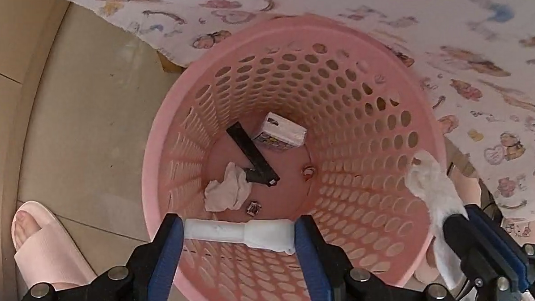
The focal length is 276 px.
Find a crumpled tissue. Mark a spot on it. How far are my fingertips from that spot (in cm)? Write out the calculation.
Where the fingertips would meet: pixel (235, 221), depth: about 13.1 cm
Crumpled tissue: pixel (228, 191), depth: about 36.4 cm
Ahead = object depth - fingertip depth = 36.4 - 13.1 = 23.3 cm
Right of the fingertips: about -1.1 cm
Down from the fingertips: about 2.0 cm
Total distance = sqrt(ahead^2 + right^2 + down^2) = sqrt(23.3^2 + (-1.1)^2 + 2.0^2) = 23.4 cm
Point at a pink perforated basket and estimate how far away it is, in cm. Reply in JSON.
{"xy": [373, 138], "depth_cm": 26.5}
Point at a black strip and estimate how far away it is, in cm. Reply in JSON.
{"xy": [250, 152], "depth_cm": 36.9}
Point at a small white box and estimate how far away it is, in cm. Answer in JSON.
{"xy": [280, 129], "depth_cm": 32.1}
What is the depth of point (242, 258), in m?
0.276
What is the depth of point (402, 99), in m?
0.207
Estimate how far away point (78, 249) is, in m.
0.344
